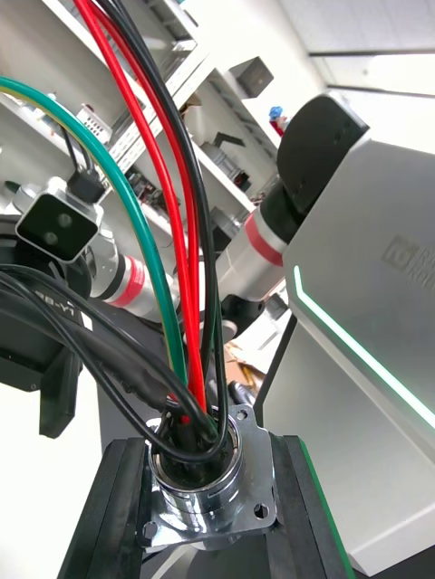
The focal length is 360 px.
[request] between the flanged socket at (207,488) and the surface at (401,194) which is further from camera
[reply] surface at (401,194)
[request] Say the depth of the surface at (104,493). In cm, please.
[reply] 8.9
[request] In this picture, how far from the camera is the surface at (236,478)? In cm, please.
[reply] 9.3
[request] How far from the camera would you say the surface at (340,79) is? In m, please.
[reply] 3.071
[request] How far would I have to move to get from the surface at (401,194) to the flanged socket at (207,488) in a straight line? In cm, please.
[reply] 18.4
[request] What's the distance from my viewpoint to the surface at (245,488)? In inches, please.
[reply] 3.8
